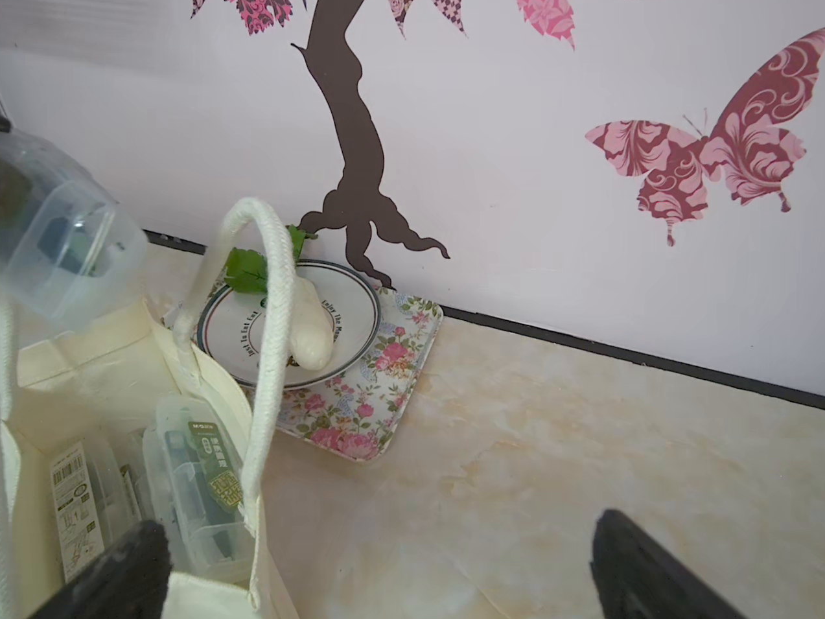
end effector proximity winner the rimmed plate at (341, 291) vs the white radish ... the white radish
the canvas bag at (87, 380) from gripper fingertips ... 321 mm
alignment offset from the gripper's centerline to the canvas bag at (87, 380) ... 223 mm to the left, then 113 mm down
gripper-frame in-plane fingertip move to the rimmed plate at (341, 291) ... 51 mm to the left, then 146 mm down
